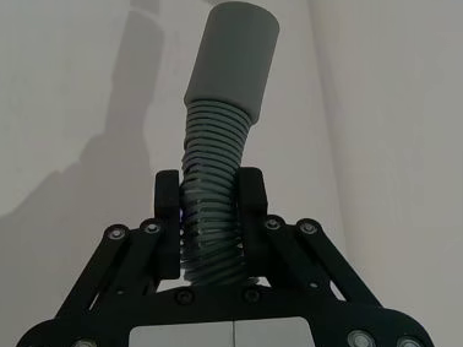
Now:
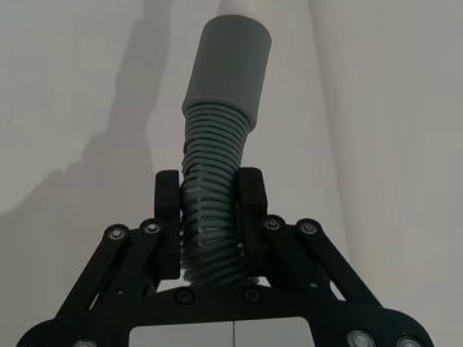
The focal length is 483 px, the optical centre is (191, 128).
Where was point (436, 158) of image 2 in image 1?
[425, 135]
